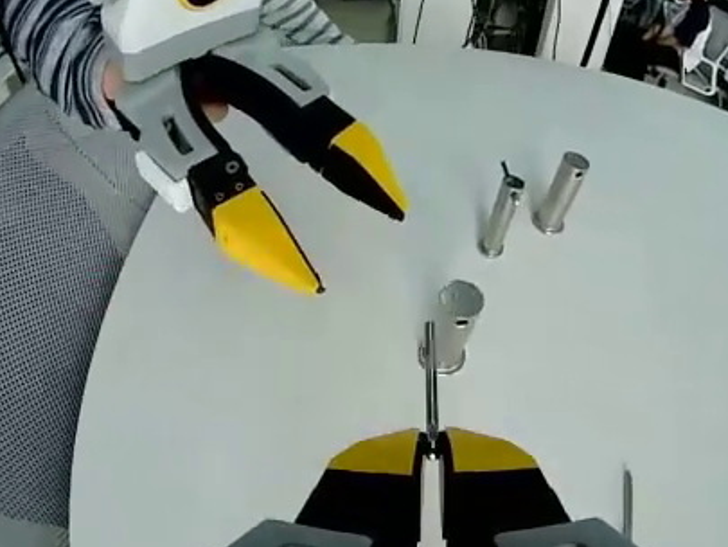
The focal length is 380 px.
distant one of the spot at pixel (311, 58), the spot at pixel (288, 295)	the spot at pixel (311, 58)
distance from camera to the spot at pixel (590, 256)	24.8 cm
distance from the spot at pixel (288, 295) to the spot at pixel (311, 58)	36.3 cm
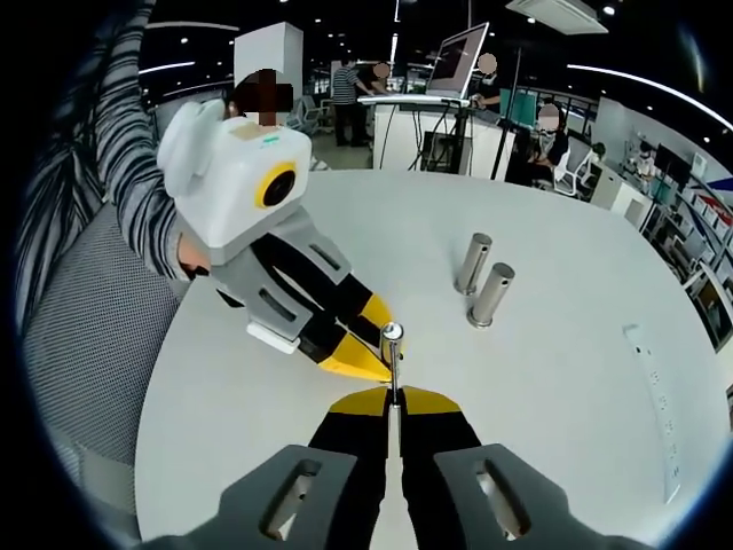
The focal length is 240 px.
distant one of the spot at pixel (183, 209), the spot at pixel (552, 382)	the spot at pixel (552, 382)
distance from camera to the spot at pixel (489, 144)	160.2 cm
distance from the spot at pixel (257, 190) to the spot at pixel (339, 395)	14.9 cm
